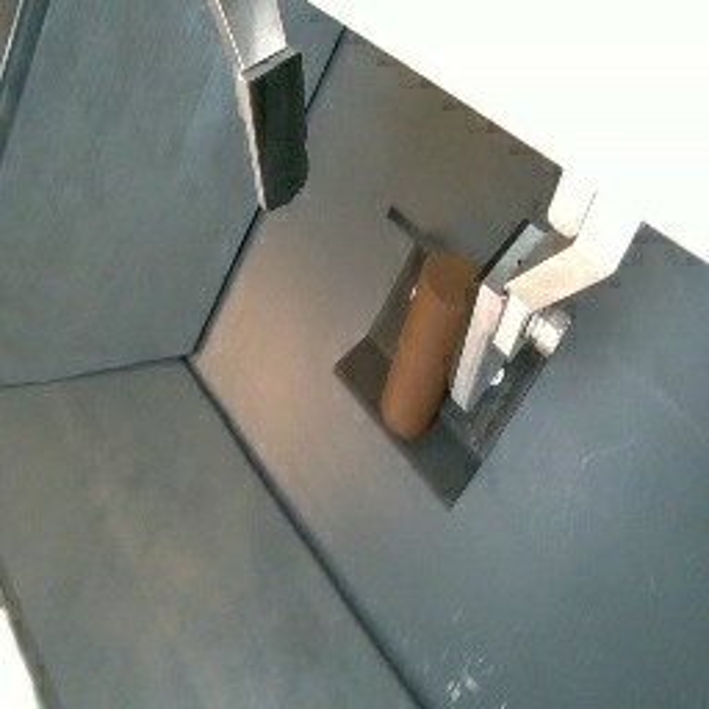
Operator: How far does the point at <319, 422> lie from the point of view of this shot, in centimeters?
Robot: Around 39.4 cm
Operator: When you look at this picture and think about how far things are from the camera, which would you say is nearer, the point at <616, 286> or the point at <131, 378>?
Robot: The point at <616, 286>
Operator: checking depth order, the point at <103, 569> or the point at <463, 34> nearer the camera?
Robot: The point at <463, 34>
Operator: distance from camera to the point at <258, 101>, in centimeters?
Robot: Around 13.2 cm
